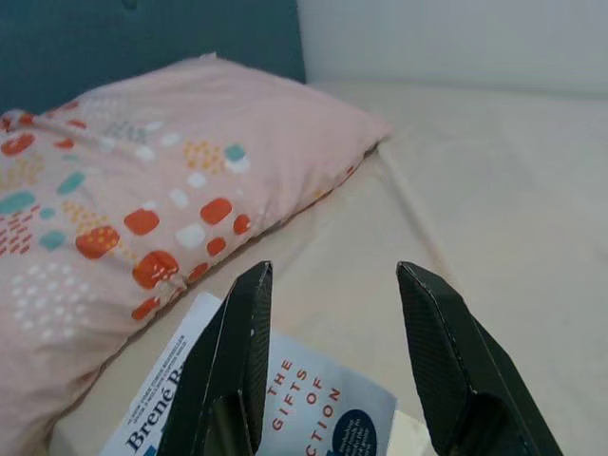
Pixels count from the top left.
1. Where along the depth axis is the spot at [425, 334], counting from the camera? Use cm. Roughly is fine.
9
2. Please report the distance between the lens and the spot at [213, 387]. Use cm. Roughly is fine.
7
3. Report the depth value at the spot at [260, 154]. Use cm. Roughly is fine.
50
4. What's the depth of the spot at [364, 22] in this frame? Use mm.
872
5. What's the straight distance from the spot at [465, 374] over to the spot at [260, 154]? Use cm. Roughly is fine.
46
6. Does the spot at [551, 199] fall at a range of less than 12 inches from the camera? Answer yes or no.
No
